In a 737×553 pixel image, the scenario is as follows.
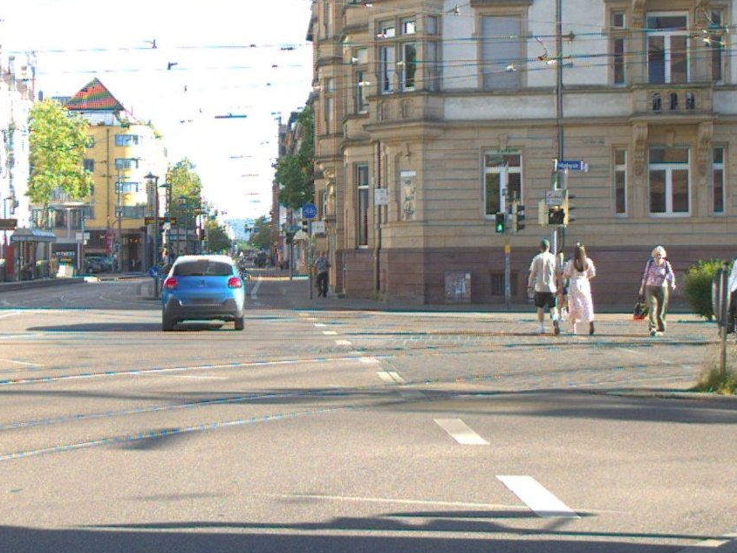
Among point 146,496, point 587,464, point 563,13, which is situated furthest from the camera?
point 563,13

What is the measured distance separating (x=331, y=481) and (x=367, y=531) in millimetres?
1817

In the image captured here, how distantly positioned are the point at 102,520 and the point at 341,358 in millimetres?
13224

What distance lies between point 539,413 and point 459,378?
161 inches

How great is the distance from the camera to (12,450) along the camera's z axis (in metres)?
11.0

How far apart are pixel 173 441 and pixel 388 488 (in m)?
2.65

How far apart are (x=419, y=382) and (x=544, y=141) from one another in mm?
28280

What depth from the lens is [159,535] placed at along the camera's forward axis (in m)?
7.81

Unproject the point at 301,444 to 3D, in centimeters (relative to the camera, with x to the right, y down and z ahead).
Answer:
(-55, 130, 1154)

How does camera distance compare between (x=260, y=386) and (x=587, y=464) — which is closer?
(x=587, y=464)

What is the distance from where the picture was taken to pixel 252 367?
774 inches

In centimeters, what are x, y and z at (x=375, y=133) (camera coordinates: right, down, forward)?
(21, -440, 4524)

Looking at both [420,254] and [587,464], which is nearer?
[587,464]

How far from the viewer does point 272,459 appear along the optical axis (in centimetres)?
1067

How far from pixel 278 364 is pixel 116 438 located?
854 cm

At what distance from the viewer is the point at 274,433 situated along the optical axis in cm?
1220

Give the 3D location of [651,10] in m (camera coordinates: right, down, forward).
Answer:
(8.76, -7.85, 44.22)

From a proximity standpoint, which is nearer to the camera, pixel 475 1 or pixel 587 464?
pixel 587 464

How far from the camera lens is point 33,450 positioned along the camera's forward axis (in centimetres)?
1103

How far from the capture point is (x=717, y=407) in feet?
48.3

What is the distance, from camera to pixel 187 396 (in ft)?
50.5

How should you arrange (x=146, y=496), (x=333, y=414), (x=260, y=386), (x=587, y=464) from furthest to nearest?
(x=260, y=386) > (x=333, y=414) > (x=587, y=464) > (x=146, y=496)

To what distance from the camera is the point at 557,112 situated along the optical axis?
146 ft
